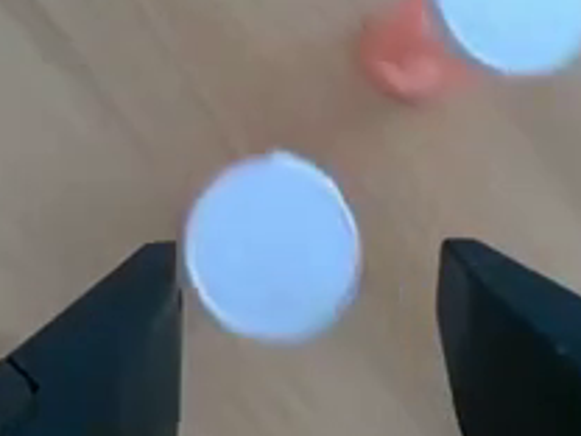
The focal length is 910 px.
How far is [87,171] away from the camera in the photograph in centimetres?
19.0

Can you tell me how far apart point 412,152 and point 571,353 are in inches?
4.94

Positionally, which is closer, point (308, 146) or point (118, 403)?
point (118, 403)

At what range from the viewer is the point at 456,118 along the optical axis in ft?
0.664

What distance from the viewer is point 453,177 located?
0.202 m

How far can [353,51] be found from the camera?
0.198 m

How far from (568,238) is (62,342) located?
152 mm

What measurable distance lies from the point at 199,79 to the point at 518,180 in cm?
7.4

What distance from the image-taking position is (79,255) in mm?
190

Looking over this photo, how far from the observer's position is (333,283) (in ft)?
0.391

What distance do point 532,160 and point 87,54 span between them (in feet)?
0.330

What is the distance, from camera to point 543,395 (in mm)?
82

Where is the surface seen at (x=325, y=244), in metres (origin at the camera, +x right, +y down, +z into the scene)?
(0.004, 0.003, 0.119)

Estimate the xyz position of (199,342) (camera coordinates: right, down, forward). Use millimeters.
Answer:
(-19, 26, 195)

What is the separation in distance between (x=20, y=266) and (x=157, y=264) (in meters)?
0.100

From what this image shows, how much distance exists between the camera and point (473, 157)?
7.99 inches

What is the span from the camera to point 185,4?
19.2 centimetres

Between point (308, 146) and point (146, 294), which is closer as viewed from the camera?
point (146, 294)

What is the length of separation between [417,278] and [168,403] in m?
0.117

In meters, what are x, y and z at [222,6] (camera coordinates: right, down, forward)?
(-0.015, -0.046, 0.193)
